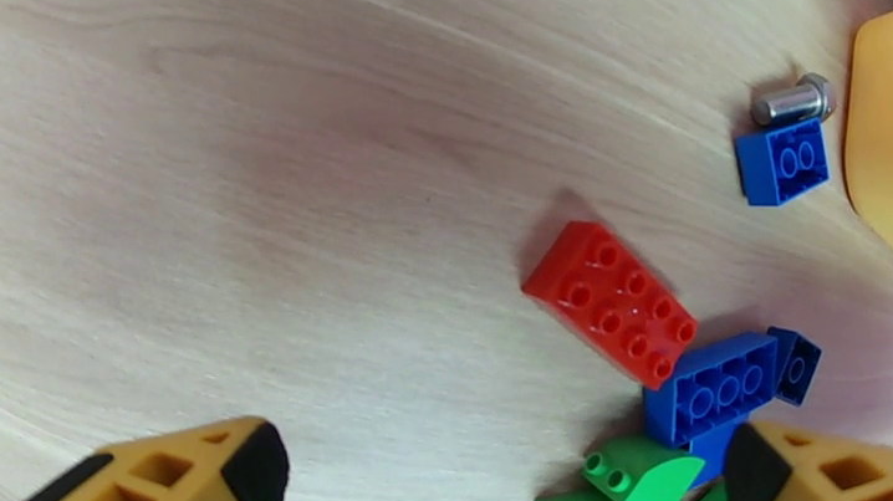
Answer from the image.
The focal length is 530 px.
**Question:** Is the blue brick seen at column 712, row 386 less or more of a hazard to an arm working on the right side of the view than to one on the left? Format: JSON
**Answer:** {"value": "more"}

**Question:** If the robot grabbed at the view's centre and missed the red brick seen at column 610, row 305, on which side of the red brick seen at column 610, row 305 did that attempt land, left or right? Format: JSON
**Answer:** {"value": "left"}

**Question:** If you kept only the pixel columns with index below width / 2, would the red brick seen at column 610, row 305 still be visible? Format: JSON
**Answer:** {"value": "no"}

